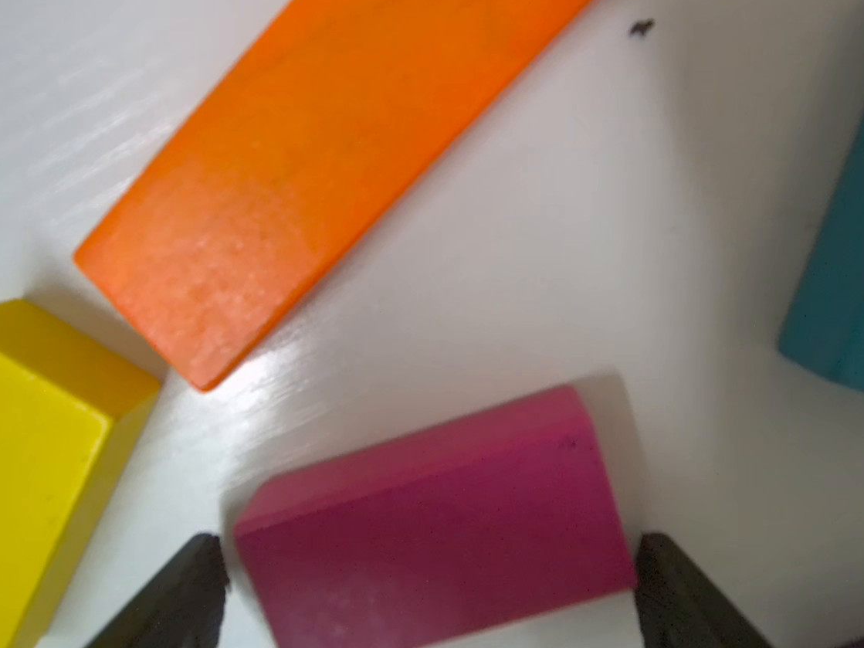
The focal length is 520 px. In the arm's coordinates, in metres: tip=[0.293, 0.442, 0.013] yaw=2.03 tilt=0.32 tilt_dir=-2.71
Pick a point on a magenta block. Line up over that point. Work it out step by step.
Magenta block: at (455, 529)
Where the gripper would land: (421, 576)
Offset right in the picture ≈ 0.005 m
Offset up in the picture ≈ 0.017 m
Picture right, in the arm's axes = (cos(yaw), sin(yaw)) = (cos(2.03), sin(2.03)) = (-0.443, 0.896)
Picture up, in the arm's axes = (-sin(yaw), cos(yaw)) = (-0.896, -0.443)
Move = offset right × picture right + offset up × picture up = 0.005 × (-0.443, 0.896) + 0.017 × (-0.896, -0.443) = (-0.017, -0.003) m
New position = tip + move = (0.293, 0.442) + (-0.017, -0.003) = (0.276, 0.439) m
Length of the move = √((-0.017)² + (-0.003)²) = 0.017 m
Lined up already (within 0.02 m)? 0.017 < 0.02, so yes
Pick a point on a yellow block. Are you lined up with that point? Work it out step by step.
Yellow block: at (33, 407)
Where the gripper would land: (421, 576)
Offset right in the picture ≈ -0.061 m
Offset up in the picture ≈ 0.034 m
Picture right, in the arm's axes = (cos(yaw), sin(yaw)) = (cos(2.03), sin(2.03)) = (-0.443, 0.896)
Picture up, in the arm's axes = (-sin(yaw), cos(yaw)) = (-0.896, -0.443)
Move = offset right × picture right + offset up × picture up = -0.061 × (-0.443, 0.896) + 0.034 × (-0.896, -0.443) = (-0.003, -0.070) m
New position = tip + move = (0.293, 0.442) + (-0.003, -0.070) = (0.290, 0.372) m
Length of the move = √((-0.003)² + (-0.070)²) = 0.070 m
Lined up (within 0.02 m)? 0.070 ≥ 0.02, so no
